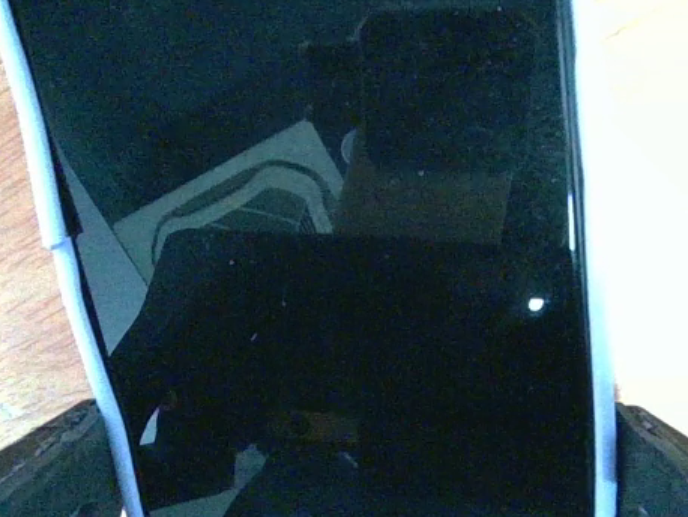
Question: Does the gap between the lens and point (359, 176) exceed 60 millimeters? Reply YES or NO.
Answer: YES.

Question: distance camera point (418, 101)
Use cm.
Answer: 7.8 centimeters.

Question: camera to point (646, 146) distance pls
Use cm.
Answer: 8.5 centimeters.

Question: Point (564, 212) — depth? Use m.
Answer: 0.078 meters.

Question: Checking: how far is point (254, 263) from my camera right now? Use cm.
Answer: 8.2 centimeters.

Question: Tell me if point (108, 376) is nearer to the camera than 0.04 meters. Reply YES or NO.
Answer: NO.

